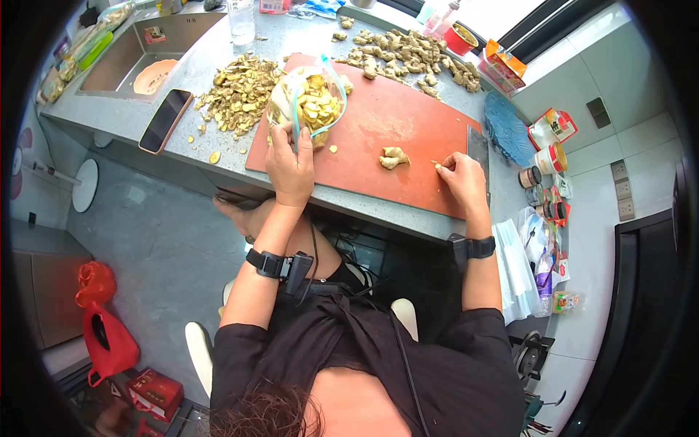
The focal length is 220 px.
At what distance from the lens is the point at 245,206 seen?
2.988 feet

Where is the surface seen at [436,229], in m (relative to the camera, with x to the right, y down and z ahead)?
(0.174, 0.033, 0.432)

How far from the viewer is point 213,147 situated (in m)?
0.338

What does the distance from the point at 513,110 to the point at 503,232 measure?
48.6cm

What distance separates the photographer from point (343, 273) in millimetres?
582

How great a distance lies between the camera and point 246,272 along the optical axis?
0.299 m

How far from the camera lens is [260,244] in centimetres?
31.1

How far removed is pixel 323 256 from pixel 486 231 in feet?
1.213

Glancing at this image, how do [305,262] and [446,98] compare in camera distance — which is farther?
[446,98]

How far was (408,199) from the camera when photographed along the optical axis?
0.413 meters

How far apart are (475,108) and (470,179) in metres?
0.373

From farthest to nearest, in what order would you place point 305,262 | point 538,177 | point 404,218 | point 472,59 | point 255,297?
point 472,59, point 538,177, point 404,218, point 305,262, point 255,297

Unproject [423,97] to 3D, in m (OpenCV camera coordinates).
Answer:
(0.179, -0.286, 0.477)

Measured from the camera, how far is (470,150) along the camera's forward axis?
0.486 metres

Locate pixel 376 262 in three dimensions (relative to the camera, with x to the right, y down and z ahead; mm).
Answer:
(139, 259, 1170)

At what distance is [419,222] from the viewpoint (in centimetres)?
42.5

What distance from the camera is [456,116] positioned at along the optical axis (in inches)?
19.77

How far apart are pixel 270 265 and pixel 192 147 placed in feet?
0.867

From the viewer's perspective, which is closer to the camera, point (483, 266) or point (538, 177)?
point (483, 266)

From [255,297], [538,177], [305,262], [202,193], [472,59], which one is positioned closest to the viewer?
[255,297]

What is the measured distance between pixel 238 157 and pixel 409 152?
1.085ft

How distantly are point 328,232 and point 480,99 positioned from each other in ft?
2.971
